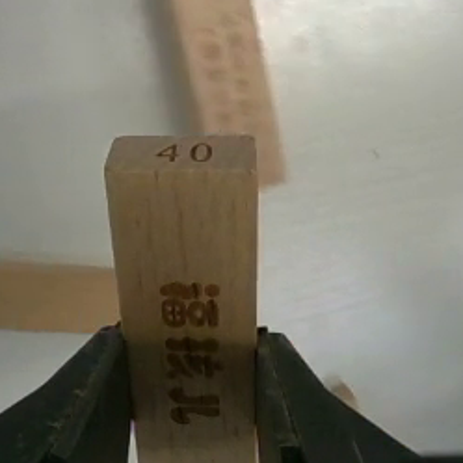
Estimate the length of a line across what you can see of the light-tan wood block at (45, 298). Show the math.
Real size ≈ 2.7 cm
Opposite edges: (44, 332), (48, 265)
Size in pixels = √((48 - 44)² + (332 - 265)²) = 67 px
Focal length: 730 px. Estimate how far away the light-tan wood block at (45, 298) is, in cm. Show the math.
Depth = focal length · real size / size in pixels = 730 · 2.7 / 67 = 29.4 cm
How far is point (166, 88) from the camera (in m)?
0.29
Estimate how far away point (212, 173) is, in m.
0.12
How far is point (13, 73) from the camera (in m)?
0.28
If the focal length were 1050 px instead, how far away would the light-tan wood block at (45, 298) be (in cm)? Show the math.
Depth = focal length · real size / size in pixels = 1050 · 2.7 / 67 = 42.3 cm
